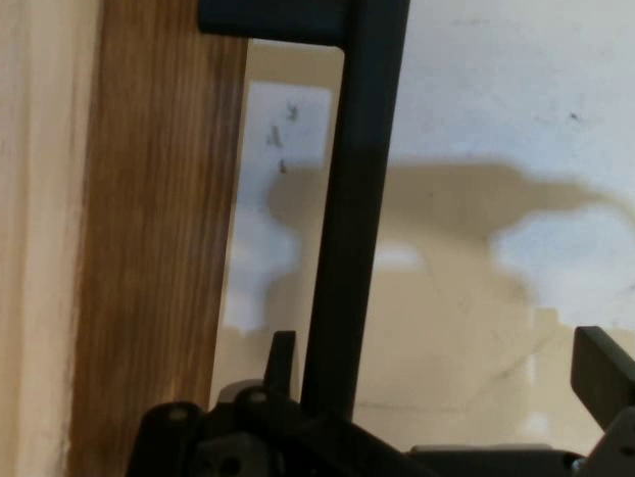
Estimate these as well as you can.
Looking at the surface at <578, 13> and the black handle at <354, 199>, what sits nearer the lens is the black handle at <354, 199>.
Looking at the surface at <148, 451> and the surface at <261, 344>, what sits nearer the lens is the surface at <148, 451>.
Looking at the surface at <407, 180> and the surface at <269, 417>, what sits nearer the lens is the surface at <269, 417>.
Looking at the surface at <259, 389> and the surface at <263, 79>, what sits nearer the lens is the surface at <259, 389>.
